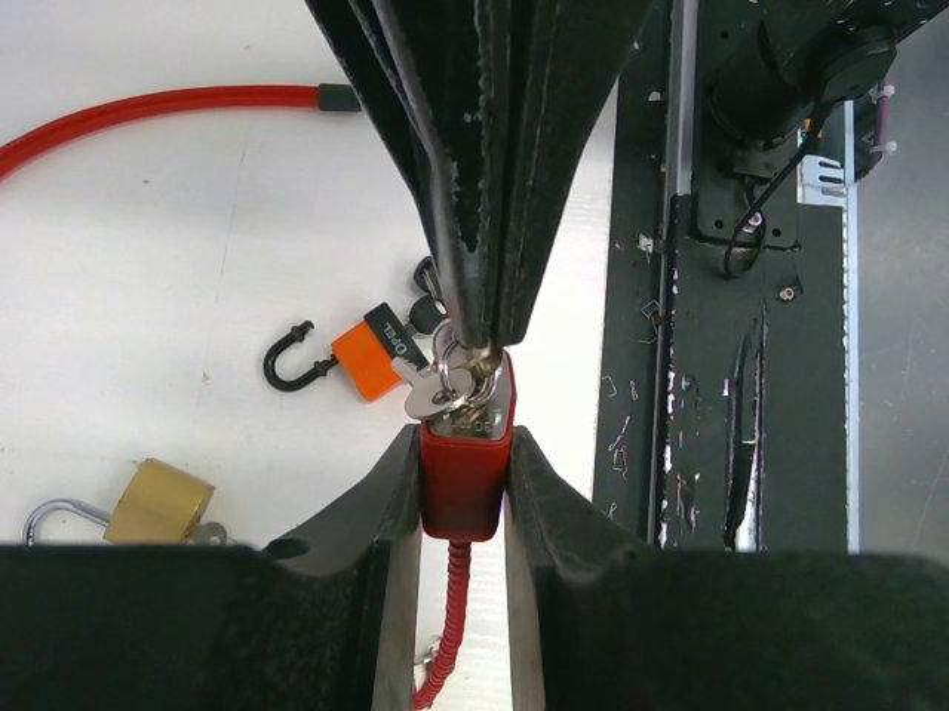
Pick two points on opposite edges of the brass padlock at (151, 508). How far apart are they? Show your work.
Actual size ≈ 4.2 cm
Edges: (123, 494), (195, 530)
Size in the image = √((195 - 123)² + (530 - 494)²) = 80 px
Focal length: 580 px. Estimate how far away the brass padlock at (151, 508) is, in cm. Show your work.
Distance from the camera = focal length × actual size / size in the image = 580 × 4.2 / 80 = 30.4 cm
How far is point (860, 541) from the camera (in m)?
0.358
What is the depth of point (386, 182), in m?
0.367
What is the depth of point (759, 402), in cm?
36.7
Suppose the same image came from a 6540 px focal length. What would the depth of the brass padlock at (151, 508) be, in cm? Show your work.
Distance from the camera = focal length × actual size / size in the image = 6540 × 4.2 / 80 = 343.4 cm
